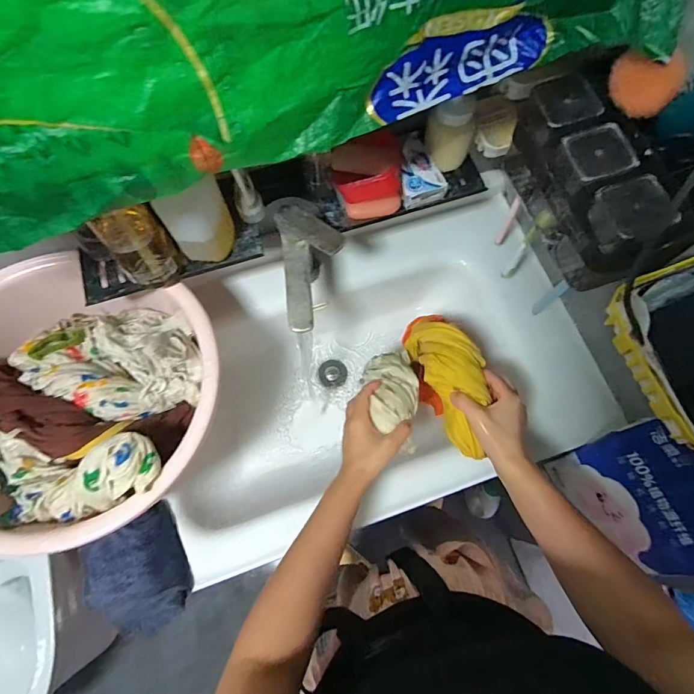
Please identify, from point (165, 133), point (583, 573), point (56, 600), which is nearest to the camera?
point (165, 133)

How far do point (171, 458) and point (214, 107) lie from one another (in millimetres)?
385

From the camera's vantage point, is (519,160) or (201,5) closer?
(201,5)

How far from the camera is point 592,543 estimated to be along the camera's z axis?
0.427 meters

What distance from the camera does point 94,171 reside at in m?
0.329

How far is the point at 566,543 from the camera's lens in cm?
43.9

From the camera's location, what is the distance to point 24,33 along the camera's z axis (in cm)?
23.9

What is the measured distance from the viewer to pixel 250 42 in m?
0.282

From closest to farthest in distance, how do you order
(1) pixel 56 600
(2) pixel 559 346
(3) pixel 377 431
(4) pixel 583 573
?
1. (4) pixel 583 573
2. (3) pixel 377 431
3. (2) pixel 559 346
4. (1) pixel 56 600

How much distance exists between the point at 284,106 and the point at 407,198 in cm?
28.0

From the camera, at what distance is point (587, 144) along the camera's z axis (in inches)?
16.44

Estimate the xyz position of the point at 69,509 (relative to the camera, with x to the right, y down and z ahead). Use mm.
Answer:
(-332, 194, 493)

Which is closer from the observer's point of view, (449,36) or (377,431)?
(449,36)

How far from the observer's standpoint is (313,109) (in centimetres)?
34.5

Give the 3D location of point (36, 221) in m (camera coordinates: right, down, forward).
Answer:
(-0.267, -0.108, 0.355)

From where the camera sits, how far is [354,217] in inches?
23.29

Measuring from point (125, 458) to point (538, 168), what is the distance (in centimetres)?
57.4

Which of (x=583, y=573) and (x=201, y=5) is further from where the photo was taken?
(x=583, y=573)

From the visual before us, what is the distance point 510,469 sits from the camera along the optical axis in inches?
19.32

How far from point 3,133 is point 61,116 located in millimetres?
43

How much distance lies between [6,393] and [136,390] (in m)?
0.147

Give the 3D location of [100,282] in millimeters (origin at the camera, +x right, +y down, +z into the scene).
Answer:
(-338, -88, 565)

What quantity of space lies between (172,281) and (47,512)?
318 millimetres
